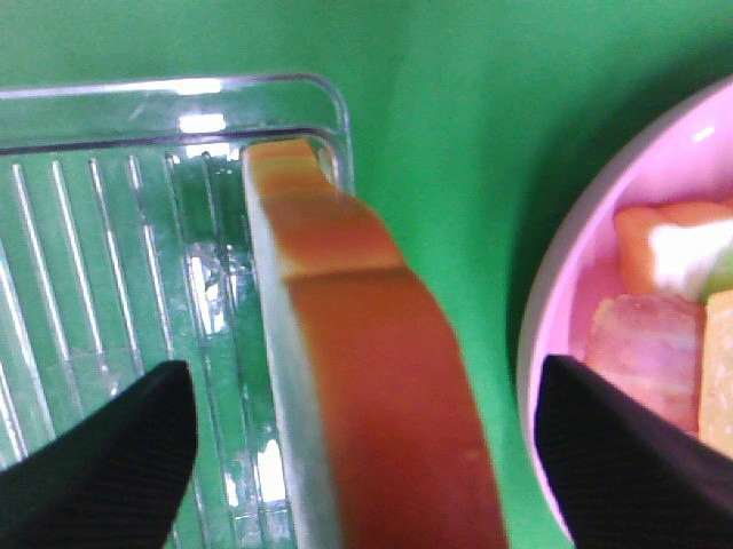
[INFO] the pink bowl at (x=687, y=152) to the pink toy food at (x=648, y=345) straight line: 2.5 inches
